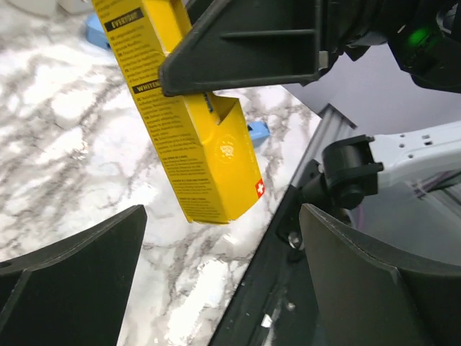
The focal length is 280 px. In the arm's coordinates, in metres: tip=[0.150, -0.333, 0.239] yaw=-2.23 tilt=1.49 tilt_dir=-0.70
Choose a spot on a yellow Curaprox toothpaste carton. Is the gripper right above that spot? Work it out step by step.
Yellow Curaprox toothpaste carton: pixel (199, 133)
Spot straight below the gripper: (143, 295)
Error right in the image ≈ -0.022 m, ignoring height (the point only appears right of the landing spot because of the viewpoint)
Error up in the image ≈ 0.028 m
Image right, in the arm's axes = (cos(yaw), sin(yaw)) = (cos(-2.23), sin(-2.23)) = (-0.612, -0.790)
Image up, in the arm's axes = (-sin(yaw), cos(yaw)) = (0.790, -0.612)
Move = error right × image right + error up × image up = -0.022 × (-0.612, -0.790) + 0.028 × (0.790, -0.612) = (0.036, 0.000) m
Goal = tip + move = (0.150, -0.333) + (0.036, 0.000) = (0.186, -0.333) m
Length of the move = √(0.036² + 0.000²) = 0.036 m
Lined up (within 0.02 m)? 0.036 ≥ 0.02, so no
